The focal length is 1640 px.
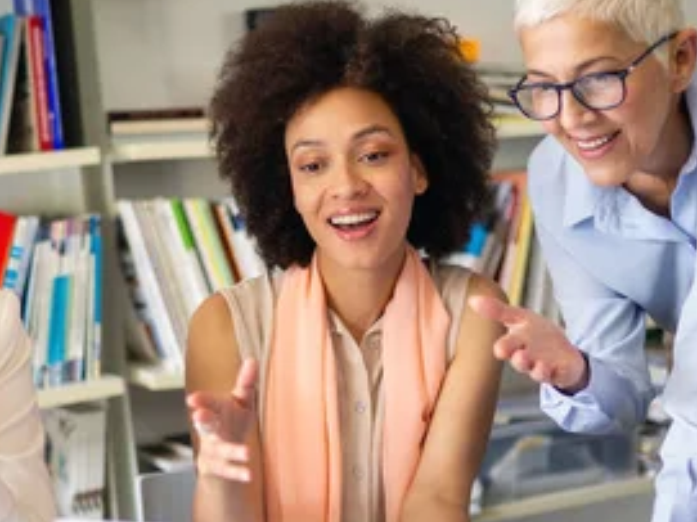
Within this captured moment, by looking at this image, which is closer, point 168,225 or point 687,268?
point 687,268

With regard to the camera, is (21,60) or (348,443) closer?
(348,443)

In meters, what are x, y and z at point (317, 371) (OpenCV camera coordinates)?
(-0.04, 0.15, 2.19)

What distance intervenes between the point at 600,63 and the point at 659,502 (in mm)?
585

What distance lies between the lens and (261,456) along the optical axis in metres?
2.17

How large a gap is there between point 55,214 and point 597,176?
1451mm

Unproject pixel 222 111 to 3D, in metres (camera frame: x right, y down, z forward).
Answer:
(-0.18, -0.21, 2.36)

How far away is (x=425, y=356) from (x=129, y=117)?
3.95 ft

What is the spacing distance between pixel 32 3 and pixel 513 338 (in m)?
1.54

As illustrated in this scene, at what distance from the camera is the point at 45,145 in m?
3.11

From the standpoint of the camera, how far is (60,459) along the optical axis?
125 inches

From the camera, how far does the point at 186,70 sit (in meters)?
3.44

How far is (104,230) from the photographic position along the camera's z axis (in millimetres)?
3220

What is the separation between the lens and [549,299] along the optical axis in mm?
3458

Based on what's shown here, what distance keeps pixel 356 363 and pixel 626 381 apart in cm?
38

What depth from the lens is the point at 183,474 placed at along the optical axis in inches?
86.3

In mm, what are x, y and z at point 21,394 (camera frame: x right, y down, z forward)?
(-403, 165, 2013)

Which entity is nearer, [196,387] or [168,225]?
[196,387]

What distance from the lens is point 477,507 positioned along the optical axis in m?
3.25

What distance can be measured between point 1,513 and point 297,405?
491mm

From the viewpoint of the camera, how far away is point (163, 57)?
3418 millimetres
